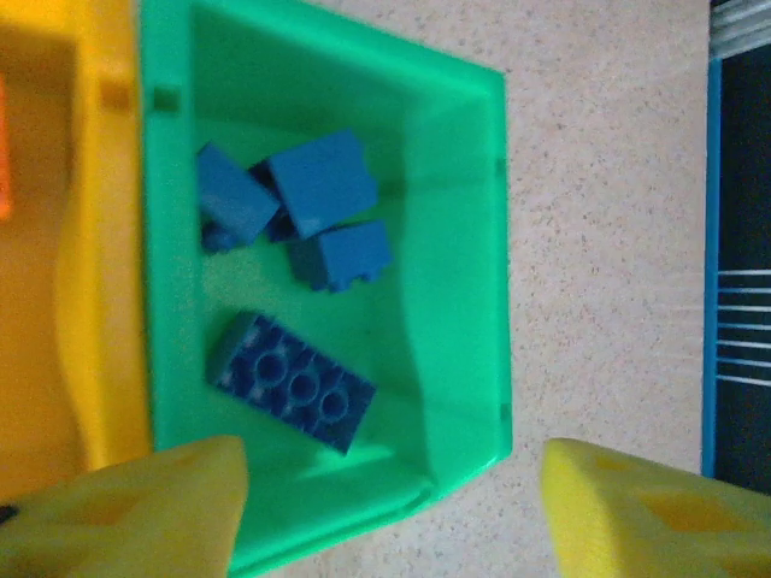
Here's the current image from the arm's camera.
> From the viewpoint of someone looking back toward the camera, is the yellow bin at pixel (78,71) on their right or left?
A: right B: left
A: right
> If the photo were mistakenly rotated 180 degrees and then flipped left-to-right, which side of centre would the yellow bin at pixel (78,71) be on, left or right?
A: right B: left
B: left
